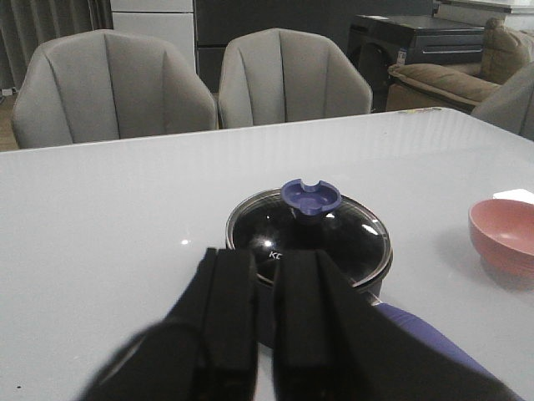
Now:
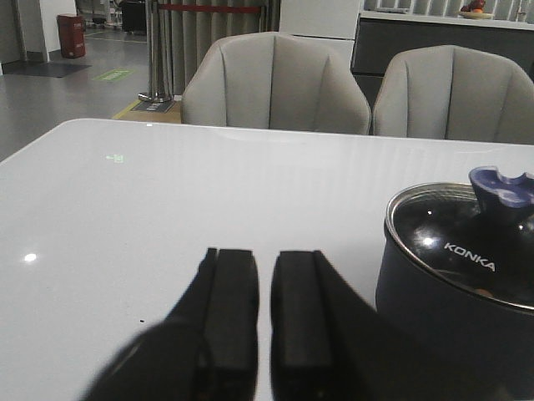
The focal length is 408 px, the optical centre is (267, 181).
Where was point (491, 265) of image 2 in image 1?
hidden
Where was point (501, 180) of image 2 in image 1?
[304, 190]
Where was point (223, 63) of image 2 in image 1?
[51, 70]
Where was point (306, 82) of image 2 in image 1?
[148, 79]
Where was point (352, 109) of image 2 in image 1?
[198, 101]
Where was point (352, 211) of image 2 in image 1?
[207, 216]
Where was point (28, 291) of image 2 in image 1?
out of view
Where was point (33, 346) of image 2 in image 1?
out of view
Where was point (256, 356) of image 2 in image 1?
on the gripper
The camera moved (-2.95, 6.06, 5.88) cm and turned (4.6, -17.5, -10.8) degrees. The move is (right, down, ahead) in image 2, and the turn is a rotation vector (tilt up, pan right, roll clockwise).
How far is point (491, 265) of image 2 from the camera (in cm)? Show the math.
Match in image 1: hidden, so can't triangulate
Depth ~ 28.7 cm
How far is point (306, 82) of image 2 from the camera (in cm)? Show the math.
Match in image 1: (148, 79)
Lens distortion: small
With the camera's turn undone = (148, 79) rotated by (-4.6, 17.5, 10.8) degrees = (293, 108)
Disparity in y = 108 - 82 = 26 px
Pixels from centre = 108 - 181 = -73 px
Depth = (focal length * move down - pixels from centre * move ahead) / disparity = (408 * 6.06 - (-73) * 5.88) / 26 = (2472.48 - (-429.24)) / 26 = 2901.72 / 26 = 111.6 cm
